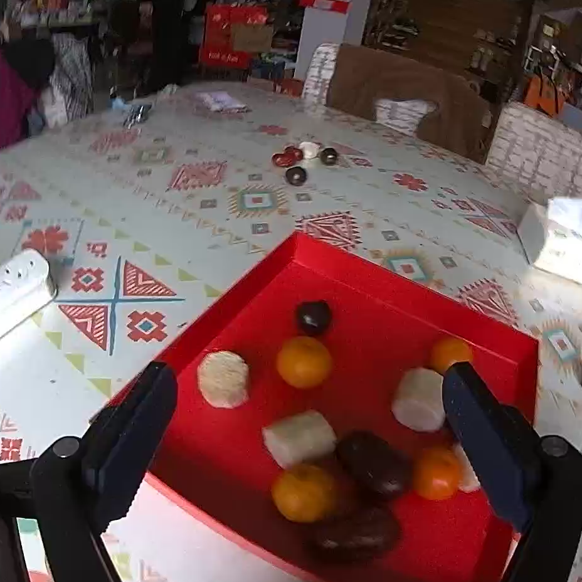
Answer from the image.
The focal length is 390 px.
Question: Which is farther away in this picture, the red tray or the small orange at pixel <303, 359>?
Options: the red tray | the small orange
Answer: the small orange

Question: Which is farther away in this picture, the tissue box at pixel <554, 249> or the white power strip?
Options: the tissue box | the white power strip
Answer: the tissue box

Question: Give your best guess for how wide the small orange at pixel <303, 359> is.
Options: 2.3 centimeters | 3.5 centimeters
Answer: 3.5 centimeters

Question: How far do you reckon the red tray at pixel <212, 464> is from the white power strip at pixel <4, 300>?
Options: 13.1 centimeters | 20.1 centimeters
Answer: 20.1 centimeters

